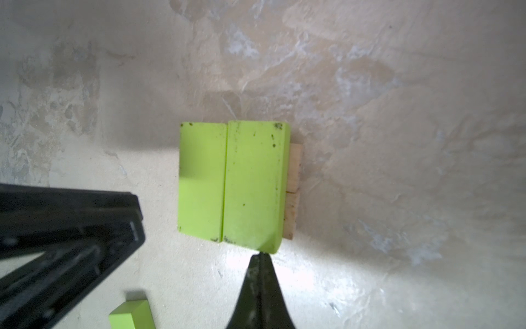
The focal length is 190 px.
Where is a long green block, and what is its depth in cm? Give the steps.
Position in the image: (130, 315)
Edges: (109, 314), (151, 314)
Apparent span = 151 - 109 = 42 px
Real span: about 3.4 cm
Distance = focal length * real span / apparent span = 190 * 3.4 / 42 = 15.4 cm
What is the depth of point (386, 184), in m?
0.098
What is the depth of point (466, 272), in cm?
8.9
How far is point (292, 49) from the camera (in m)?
0.110
